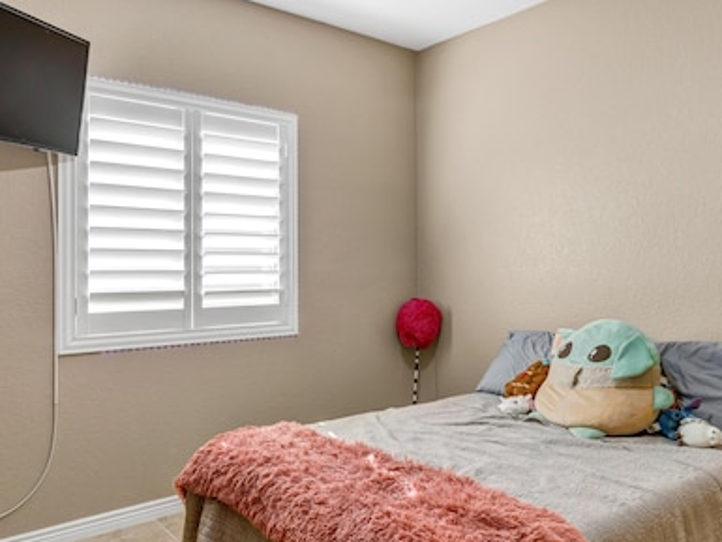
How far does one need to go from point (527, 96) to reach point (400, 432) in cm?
211

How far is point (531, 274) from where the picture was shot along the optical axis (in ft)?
11.7

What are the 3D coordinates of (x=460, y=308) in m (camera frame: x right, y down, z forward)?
(0.63, 0.24, 3.97)

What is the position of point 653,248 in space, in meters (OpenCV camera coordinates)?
(1.41, -0.11, 3.01)

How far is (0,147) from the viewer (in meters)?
2.63

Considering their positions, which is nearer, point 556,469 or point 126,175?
point 556,469

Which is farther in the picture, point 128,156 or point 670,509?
point 128,156

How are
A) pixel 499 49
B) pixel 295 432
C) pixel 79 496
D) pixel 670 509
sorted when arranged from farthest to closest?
pixel 499 49
pixel 79 496
pixel 295 432
pixel 670 509

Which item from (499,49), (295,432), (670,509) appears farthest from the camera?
(499,49)

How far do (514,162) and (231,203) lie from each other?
1.66 m

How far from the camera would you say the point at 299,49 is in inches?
142

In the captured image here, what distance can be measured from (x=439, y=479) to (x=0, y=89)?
217 centimetres

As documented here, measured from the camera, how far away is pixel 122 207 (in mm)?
2906

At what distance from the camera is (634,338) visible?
104 inches

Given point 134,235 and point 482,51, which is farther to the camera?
point 482,51

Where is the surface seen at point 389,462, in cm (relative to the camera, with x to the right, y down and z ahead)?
(9, 64, 209)

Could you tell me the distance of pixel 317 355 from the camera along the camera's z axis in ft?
12.2

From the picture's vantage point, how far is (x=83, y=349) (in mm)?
2845

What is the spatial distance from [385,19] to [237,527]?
2921 mm

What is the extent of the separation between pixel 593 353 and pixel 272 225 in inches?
71.1

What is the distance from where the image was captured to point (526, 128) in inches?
141

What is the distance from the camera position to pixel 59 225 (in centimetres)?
277

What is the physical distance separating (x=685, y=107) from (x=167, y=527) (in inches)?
124
